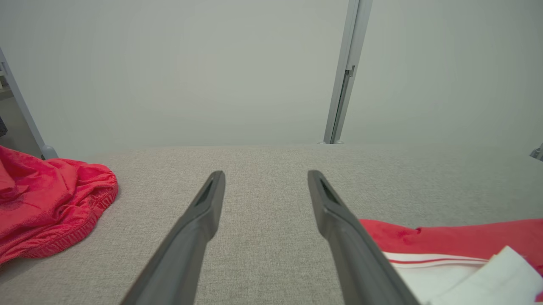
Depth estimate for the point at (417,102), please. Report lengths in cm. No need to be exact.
74 centimetres
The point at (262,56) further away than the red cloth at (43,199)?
yes
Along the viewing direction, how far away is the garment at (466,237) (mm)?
216 millimetres
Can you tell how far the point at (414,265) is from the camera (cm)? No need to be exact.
19 centimetres
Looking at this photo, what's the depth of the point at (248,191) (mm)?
289 millimetres
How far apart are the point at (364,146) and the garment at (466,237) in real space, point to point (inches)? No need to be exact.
10 inches
